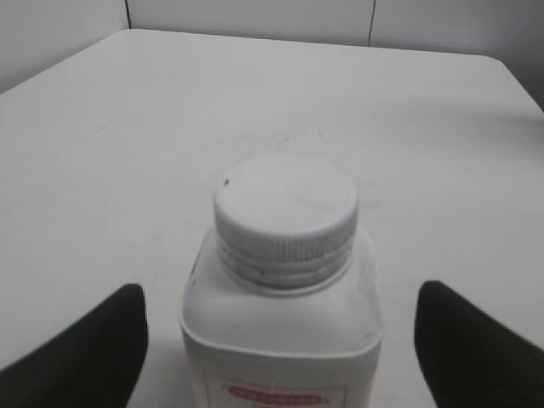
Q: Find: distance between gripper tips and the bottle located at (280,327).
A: It measures 1.3 cm.
